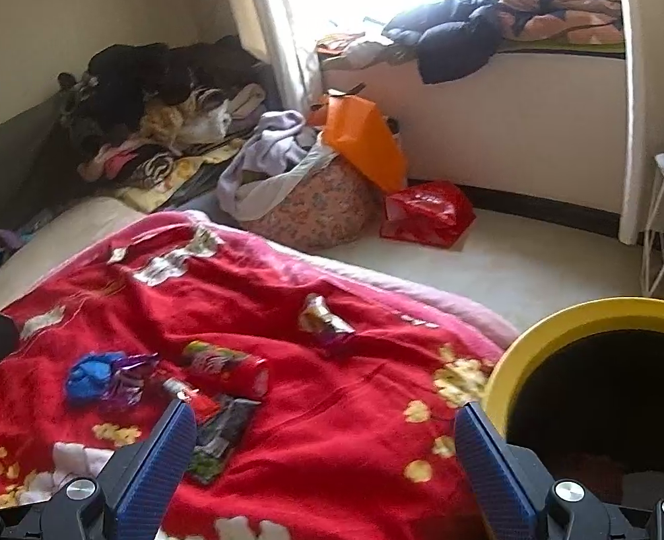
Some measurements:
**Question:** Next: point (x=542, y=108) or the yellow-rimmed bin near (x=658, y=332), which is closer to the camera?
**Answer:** the yellow-rimmed bin near (x=658, y=332)

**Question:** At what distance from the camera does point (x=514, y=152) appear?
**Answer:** ~135.8 cm

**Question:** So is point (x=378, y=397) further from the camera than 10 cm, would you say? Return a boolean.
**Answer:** true

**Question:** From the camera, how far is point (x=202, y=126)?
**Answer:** ~166.0 cm

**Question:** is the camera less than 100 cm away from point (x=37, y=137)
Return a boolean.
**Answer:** false

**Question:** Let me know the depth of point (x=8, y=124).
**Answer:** ~158.9 cm

